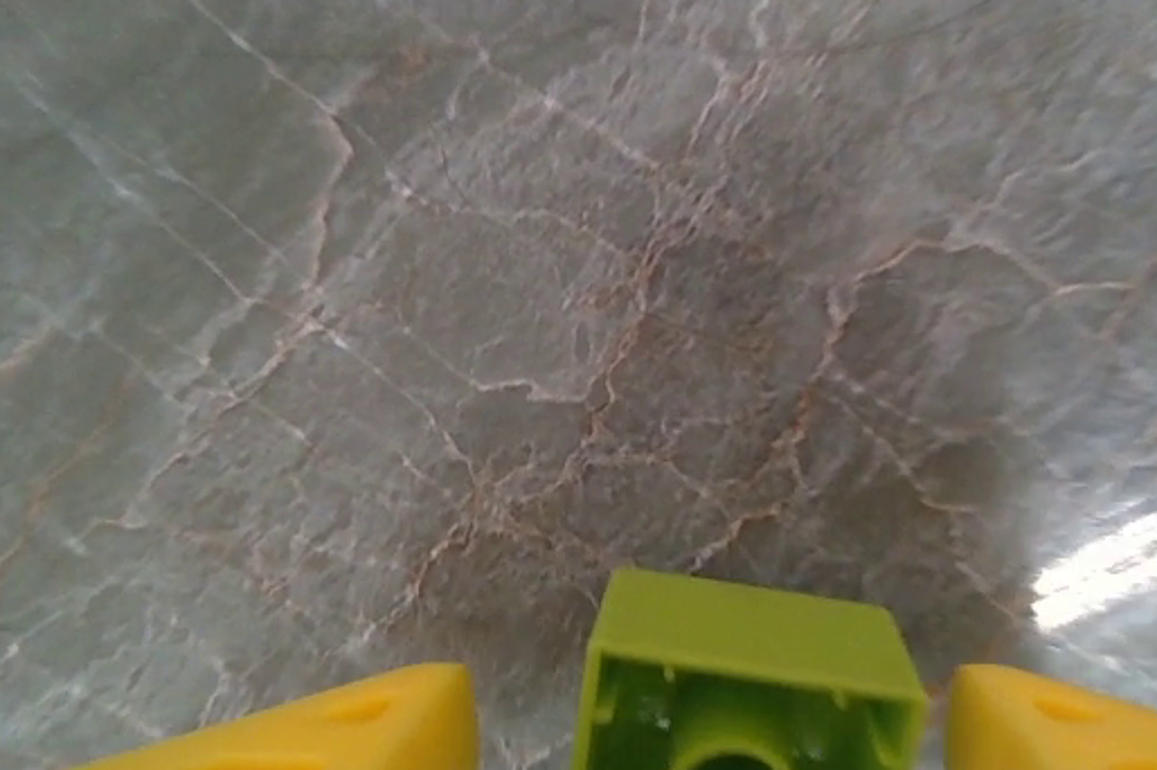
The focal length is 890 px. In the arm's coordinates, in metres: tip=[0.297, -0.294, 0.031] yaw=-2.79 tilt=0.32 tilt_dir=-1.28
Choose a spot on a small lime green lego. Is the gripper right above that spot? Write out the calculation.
Small lime green lego: at (750, 719)
Going straight down, the gripper lands at: (709, 705)
Offset right in the picture ≈ 0.004 m
Offset up in the picture ≈ 0.002 m
Picture right, in the arm's axes = (cos(yaw), sin(yaw)) = (cos(-2.79), sin(-2.79)) = (-0.939, -0.344)
Picture up, in the arm's axes = (-sin(yaw), cos(yaw)) = (0.344, -0.939)
Move = offset right × picture right + offset up × picture up = 0.004 × (-0.939, -0.344) + 0.002 × (0.344, -0.939) = (-0.003, -0.003) m
New position = tip + move = (0.297, -0.294) + (-0.003, -0.003) = (0.294, -0.297) m
Length of the move = √((-0.003)² + (-0.003)²) = 0.004 m
Lined up (within 0.02 m)? 0.004 < 0.02, so yes
